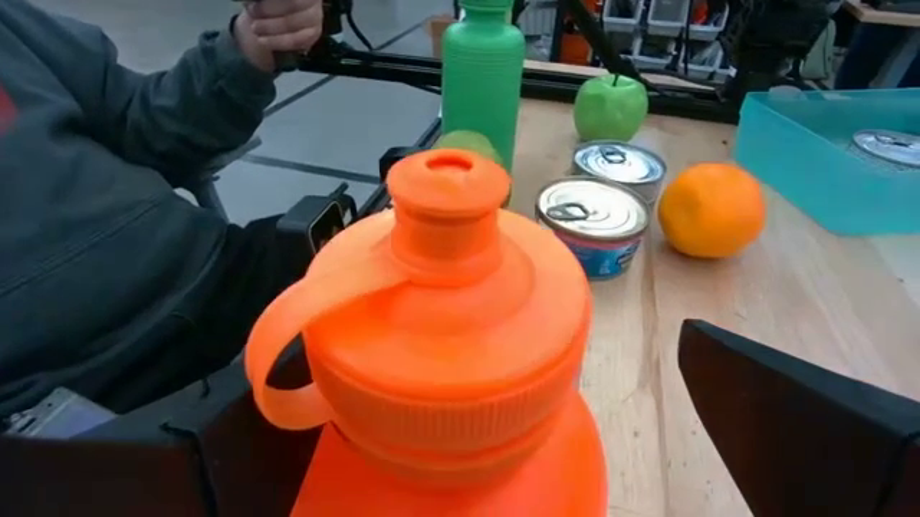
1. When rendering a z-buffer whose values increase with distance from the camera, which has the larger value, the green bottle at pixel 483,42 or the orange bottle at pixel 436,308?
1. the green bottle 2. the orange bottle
1. the green bottle
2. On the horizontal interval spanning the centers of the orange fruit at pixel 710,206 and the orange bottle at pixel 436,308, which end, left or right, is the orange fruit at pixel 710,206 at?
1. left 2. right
2. right
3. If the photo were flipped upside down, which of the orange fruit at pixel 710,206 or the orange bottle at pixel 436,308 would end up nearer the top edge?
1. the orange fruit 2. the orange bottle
2. the orange bottle
